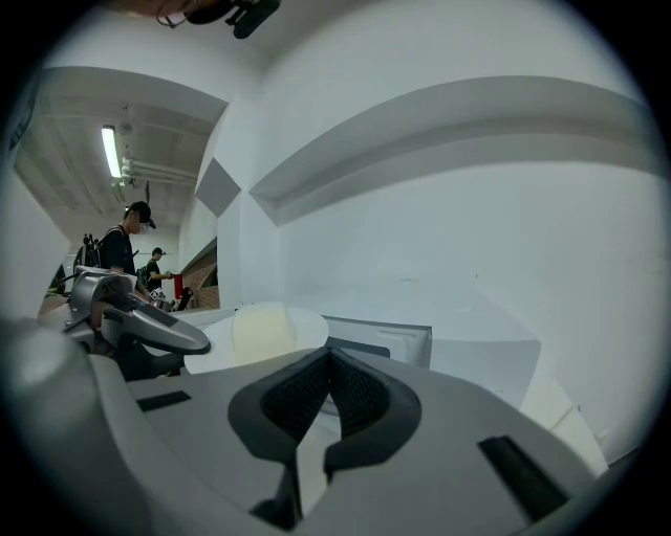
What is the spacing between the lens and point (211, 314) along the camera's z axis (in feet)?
0.81

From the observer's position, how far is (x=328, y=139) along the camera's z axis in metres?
0.41

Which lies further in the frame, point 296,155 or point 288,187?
point 288,187

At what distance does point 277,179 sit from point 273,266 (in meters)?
0.39

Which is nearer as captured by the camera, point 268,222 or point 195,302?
point 268,222

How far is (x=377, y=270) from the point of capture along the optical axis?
0.47 meters

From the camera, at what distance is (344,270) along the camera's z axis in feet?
1.75

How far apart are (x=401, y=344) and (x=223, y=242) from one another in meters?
0.94

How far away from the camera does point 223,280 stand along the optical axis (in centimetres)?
76.5

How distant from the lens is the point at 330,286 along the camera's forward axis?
568mm

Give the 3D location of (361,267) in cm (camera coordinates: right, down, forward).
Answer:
(8.4, -0.4, 49.7)

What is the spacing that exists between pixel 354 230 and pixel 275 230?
439 millimetres

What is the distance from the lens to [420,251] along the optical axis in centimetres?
39.2

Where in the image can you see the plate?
(214,338)

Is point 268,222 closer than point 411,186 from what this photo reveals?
No

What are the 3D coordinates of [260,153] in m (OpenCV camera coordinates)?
(-0.338, -0.527, 0.587)

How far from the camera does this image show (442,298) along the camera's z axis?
361 mm

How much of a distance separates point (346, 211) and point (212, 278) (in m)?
1.05
